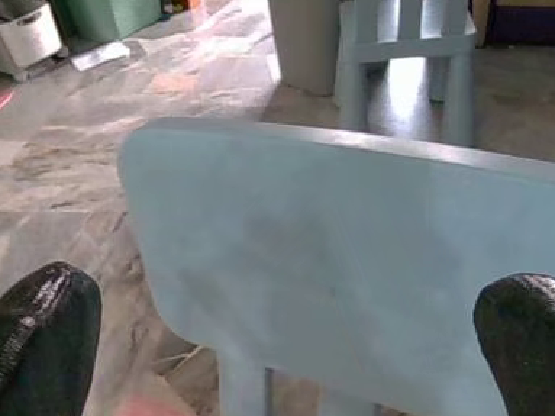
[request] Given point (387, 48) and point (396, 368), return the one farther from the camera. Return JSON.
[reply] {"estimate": "point (387, 48)"}
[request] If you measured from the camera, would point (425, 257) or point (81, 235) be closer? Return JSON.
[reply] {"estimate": "point (425, 257)"}
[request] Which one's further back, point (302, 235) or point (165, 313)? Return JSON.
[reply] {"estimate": "point (165, 313)"}
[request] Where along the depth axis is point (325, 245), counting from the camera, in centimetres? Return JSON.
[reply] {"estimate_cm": 35.4}
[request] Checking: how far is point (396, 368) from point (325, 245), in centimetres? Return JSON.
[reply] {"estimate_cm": 9.4}
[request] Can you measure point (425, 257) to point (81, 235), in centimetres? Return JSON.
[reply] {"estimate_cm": 111.2}
